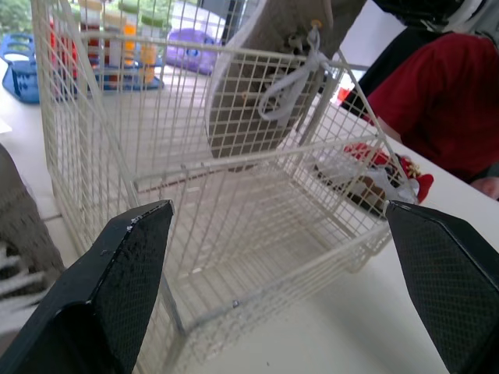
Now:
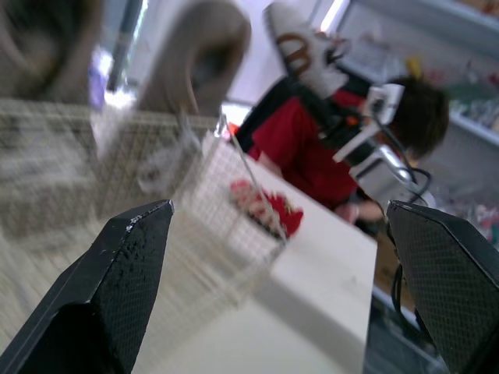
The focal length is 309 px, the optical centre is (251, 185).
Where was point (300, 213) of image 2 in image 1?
[430, 177]
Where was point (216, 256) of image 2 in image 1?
[328, 218]
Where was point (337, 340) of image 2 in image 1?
hidden
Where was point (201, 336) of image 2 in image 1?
[312, 296]
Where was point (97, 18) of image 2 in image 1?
out of view
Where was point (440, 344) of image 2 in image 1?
on the gripper
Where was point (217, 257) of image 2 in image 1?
[329, 219]
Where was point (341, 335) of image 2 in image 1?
hidden
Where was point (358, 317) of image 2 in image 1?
out of view
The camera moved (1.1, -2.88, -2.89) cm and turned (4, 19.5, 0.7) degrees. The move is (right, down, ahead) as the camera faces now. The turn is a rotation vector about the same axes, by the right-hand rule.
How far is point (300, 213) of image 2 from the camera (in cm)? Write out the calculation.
Match in image 1: (430, 177)
Lens distortion: small
With the camera's turn undone = (430, 177) rotated by (-4, -19.5, -0.7) degrees = (309, 197)
Parallax in y = 197 - 213 = -16 px
Pixels from centre = 197 - 185 = 12 px
Depth = (focal length * move down - pixels from centre * move ahead) / parallax = (309 * (-2.88) - 12 * (-2.89)) / (-16) = (-889.92 - (-34.68)) / (-16) = -855.24 / (-16) = 53.5 cm
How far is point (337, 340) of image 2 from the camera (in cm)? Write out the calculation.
Match in image 1: hidden, so can't triangulate
Depth: about 40.6 cm
